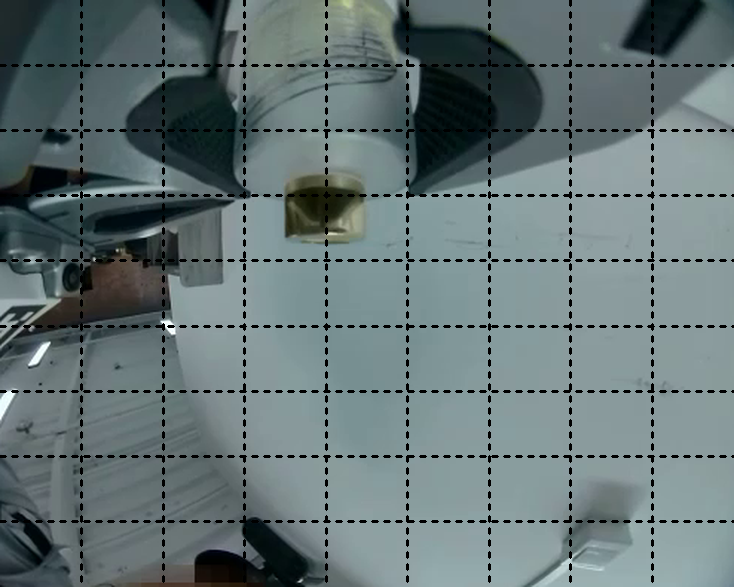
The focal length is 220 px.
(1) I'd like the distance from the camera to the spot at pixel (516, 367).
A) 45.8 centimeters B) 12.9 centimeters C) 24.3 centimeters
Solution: C)
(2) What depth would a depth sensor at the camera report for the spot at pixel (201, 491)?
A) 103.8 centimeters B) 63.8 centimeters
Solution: A)
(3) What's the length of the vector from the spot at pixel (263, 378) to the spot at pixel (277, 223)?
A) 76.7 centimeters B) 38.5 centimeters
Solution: B)
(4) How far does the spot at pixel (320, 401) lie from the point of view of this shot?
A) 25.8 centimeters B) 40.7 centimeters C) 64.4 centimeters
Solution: B)
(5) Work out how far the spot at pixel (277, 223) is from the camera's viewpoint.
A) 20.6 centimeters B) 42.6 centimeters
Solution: B)
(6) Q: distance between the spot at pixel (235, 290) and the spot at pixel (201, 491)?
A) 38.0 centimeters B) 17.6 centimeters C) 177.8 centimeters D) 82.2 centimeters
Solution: C)
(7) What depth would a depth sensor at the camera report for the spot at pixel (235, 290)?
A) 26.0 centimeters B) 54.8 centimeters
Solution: B)
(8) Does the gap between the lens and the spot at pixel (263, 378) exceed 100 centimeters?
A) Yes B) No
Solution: B)
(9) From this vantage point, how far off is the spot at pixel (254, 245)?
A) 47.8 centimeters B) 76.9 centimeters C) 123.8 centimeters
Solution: A)
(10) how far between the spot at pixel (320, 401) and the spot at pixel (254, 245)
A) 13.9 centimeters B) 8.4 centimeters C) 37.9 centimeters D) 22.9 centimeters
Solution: C)
